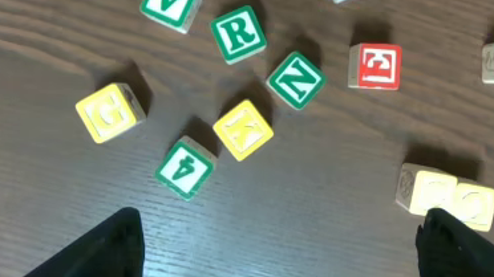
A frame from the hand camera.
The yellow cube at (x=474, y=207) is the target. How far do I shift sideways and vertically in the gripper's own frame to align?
5.4 inches to the right; 5.4 inches down

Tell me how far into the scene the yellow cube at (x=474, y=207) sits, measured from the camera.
11.7 inches

